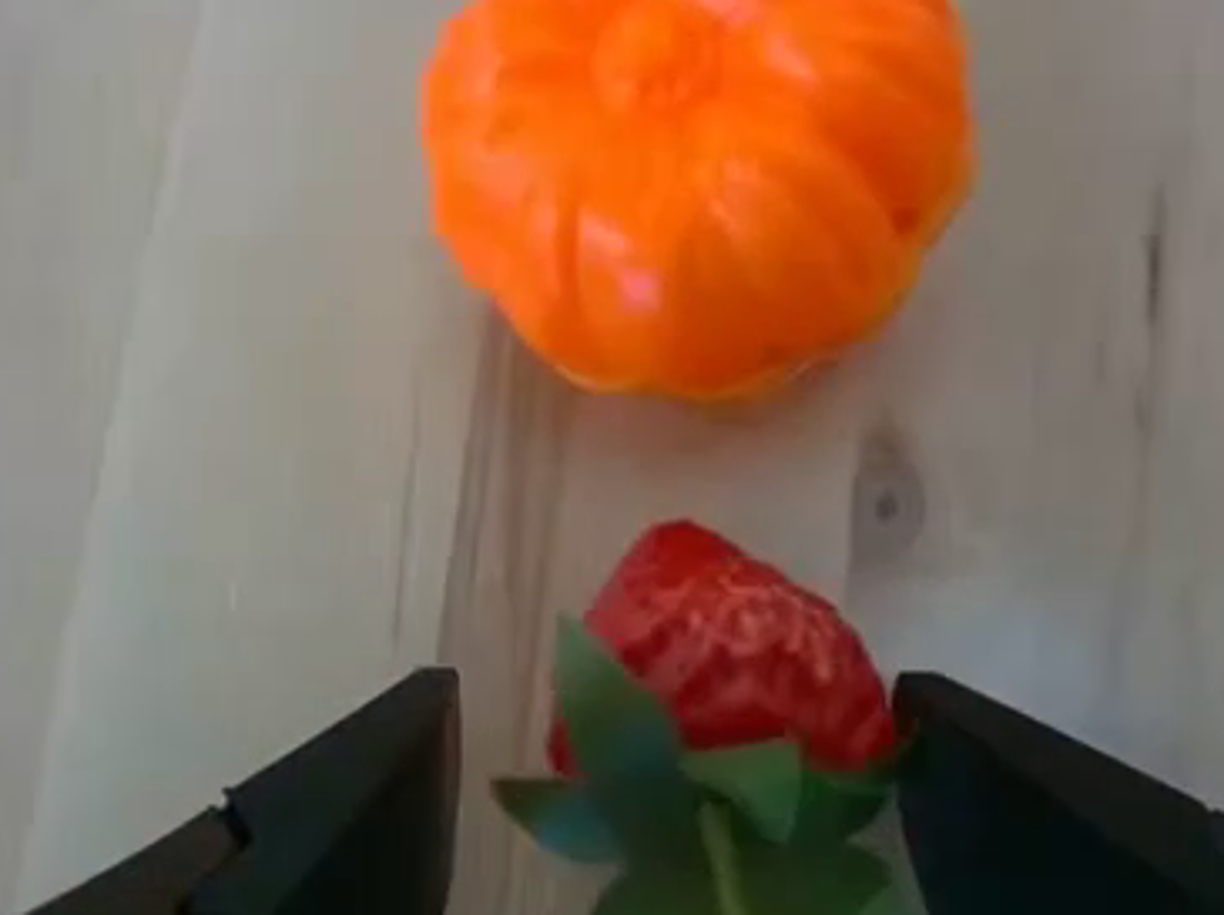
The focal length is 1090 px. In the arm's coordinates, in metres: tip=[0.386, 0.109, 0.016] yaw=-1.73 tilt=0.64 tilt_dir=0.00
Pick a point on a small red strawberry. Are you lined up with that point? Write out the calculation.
Small red strawberry: pixel (732, 651)
Spot straight below the gripper: (679, 716)
Error right in the image: about 0.005 m
Error up in the image: about 0.004 m
Image right, in the arm's axes = (cos(yaw), sin(yaw)) = (cos(-1.73), sin(-1.73)) = (-0.159, -0.987)
Image up, in the arm's axes = (-sin(yaw), cos(yaw)) = (0.987, -0.159)
Move = error right * image right + error up * image up = 0.005 * (-0.159, -0.987) + 0.004 * (0.987, -0.159) = (0.003, -0.006) m
Target = tip + move = (0.386, 0.109) + (0.003, -0.006) = (0.389, 0.103) m
Length of the move = sqrt(0.003^2 + (-0.006)^2) = 0.007 m
Lined up (within 0.02 m)? 0.007 < 0.02, so yes
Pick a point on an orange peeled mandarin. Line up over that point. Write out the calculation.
Orange peeled mandarin: pixel (695, 132)
Spot straight below the gripper: (679, 716)
Error right in the image: about 0.004 m
Error up in the image: about 0.045 m
Image right, in the arm's axes = (cos(yaw), sin(yaw)) = (cos(-1.73), sin(-1.73)) = (-0.159, -0.987)
Image up, in the arm's axes = (-sin(yaw), cos(yaw)) = (0.987, -0.159)
Move = error right * image right + error up * image up = 0.004 * (-0.159, -0.987) + 0.045 * (0.987, -0.159) = (0.044, -0.011) m
Target = tip + move = (0.386, 0.109) + (0.044, -0.011) = (0.430, 0.098) m
Length of the move = sqrt(0.044^2 + (-0.011)^2) = 0.045 m
Lined up before moving (within 0.02 m)? 0.045 >= 0.02, so no
